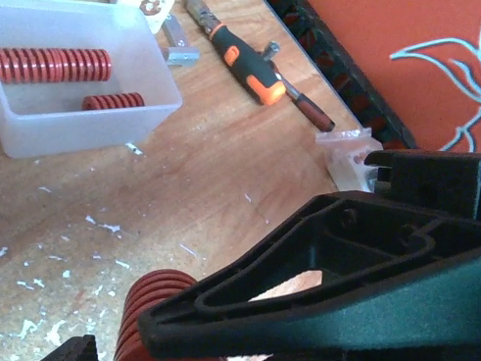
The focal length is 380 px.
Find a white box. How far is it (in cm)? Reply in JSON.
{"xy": [41, 119], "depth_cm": 26.1}
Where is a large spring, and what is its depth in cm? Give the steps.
Pixel: (19, 65)
Edges: (50, 48), (50, 81)
Size in pixels = 81 - 48 = 33 px
Physical size ≈ 2.8 cm
Depth = focal length · physical size / size in pixels = 380 · 2.8 / 33 = 32.2 cm
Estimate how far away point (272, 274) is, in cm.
10.4
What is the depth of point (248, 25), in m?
0.555
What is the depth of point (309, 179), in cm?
49.1
